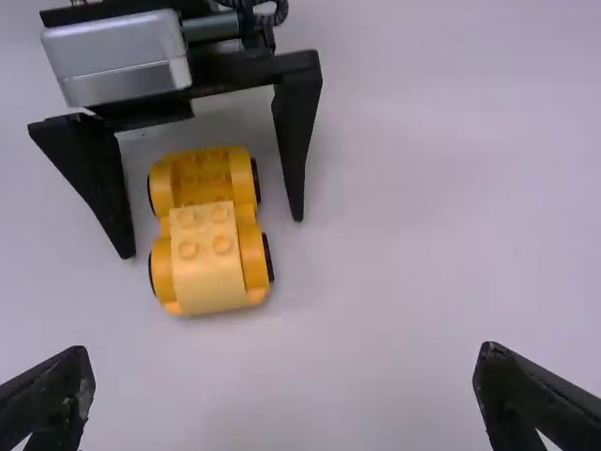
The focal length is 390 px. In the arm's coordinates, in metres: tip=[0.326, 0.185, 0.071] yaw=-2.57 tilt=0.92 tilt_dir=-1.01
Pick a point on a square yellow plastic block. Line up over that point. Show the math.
Square yellow plastic block: pixel (208, 282)
Where the gripper would land: (284, 393)
Gap right in the image ≈ -0.035 m
Gap up in the image ≈ 0.046 m
Image right, in the arm's axes = (cos(yaw), sin(yaw)) = (cos(-2.57), sin(-2.57)) = (-0.841, -0.541)
Image up, in the arm's axes = (-sin(yaw), cos(yaw)) = (0.541, -0.841)
Move = gap right × image right + gap up × image up = -0.035 × (-0.841, -0.541) + 0.046 × (0.541, -0.841) = (0.054, -0.020) m
Target = tip + move = (0.326, 0.185) + (0.054, -0.020) = (0.380, 0.165) m
Length of the move = √(0.054² + (-0.020)²) = 0.058 m
Lined up before the move (within 0.02 m)? 0.058 ≥ 0.02, so no
